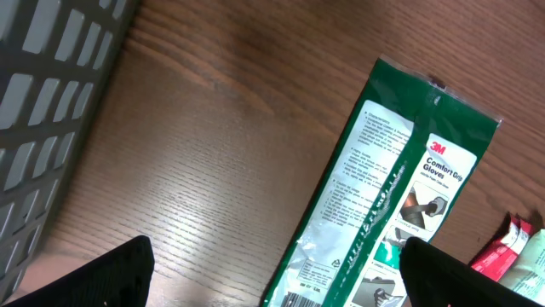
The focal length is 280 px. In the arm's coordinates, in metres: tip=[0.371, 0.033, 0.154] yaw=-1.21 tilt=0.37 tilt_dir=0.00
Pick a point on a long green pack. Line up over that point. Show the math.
Long green pack: pixel (415, 140)
Spot straight below the gripper: (249, 171)
Error right in the image ≈ 0.151 m
Error up in the image ≈ 0.031 m
Image right, in the arm's axes = (cos(yaw), sin(yaw)) = (cos(-1.21), sin(-1.21)) = (0.353, -0.936)
Image up, in the arm's axes = (-sin(yaw), cos(yaw)) = (0.936, 0.353)
Move = error right × image right + error up × image up = 0.151 × (0.353, -0.936) + 0.031 × (0.936, 0.353) = (0.082, -0.130) m
Target = tip + move = (0.371, 0.033) + (0.082, -0.130) = (0.453, -0.097) m
Distance to move = √(0.082² + (-0.130)²) = 0.154 m
Lined up before moving (within 0.02 m)? 0.154 ≥ 0.02, so no
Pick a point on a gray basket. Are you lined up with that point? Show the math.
Gray basket: pixel (61, 34)
Spot straight below the gripper: (249, 171)
Error right in the image ≈ -0.098 m
Error up in the image ≈ 0.086 m
Image right, in the arm's axes = (cos(yaw), sin(yaw)) = (cos(-1.21), sin(-1.21)) = (0.353, -0.936)
Image up, in the arm's axes = (-sin(yaw), cos(yaw)) = (0.936, 0.353)
Move = error right × image right + error up × image up = -0.098 × (0.353, -0.936) + 0.086 × (0.936, 0.353) = (0.046, 0.122) m
Target = tip + move = (0.371, 0.033) + (0.046, 0.122) = (0.417, 0.155) m
Distance to move = √(0.046² + 0.122²) = 0.130 m
Lined up (within 0.02 m)? 0.130 ≥ 0.02, so no
